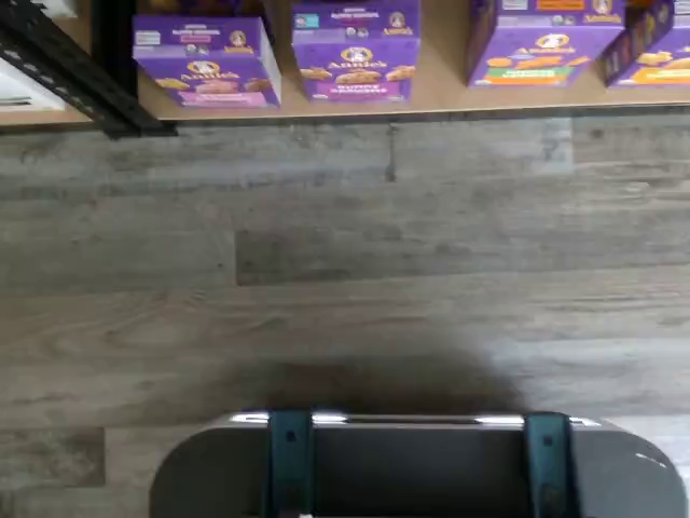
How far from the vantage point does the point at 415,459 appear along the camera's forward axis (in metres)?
0.610

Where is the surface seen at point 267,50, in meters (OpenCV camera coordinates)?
(-0.101, -0.258, 0.766)

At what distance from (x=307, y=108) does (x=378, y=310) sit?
303mm

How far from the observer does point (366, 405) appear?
36.88 inches

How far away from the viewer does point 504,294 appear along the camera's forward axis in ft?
3.099

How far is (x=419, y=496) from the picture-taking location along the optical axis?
60.6 cm

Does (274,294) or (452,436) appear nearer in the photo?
(452,436)

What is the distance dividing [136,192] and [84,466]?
40.4 centimetres

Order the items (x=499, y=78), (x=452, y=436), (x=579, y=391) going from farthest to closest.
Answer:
(x=579, y=391)
(x=499, y=78)
(x=452, y=436)

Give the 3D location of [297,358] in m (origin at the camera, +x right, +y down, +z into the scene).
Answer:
(-0.084, 0.128, 0.946)

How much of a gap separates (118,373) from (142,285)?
13.3cm

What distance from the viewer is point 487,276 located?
94.8 cm

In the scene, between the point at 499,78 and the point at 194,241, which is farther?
the point at 194,241

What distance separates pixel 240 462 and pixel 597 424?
341 mm

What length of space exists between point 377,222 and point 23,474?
0.628m

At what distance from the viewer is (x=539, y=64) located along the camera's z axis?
80.5cm

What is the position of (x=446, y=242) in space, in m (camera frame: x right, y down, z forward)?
(0.136, -0.042, 0.953)

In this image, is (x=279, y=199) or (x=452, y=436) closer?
(x=452, y=436)

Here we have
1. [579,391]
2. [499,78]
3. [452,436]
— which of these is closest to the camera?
[452,436]

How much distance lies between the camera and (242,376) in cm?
94.7

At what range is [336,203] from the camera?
0.963 m

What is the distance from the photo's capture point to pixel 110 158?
3.212 feet

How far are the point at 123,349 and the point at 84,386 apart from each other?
77 mm
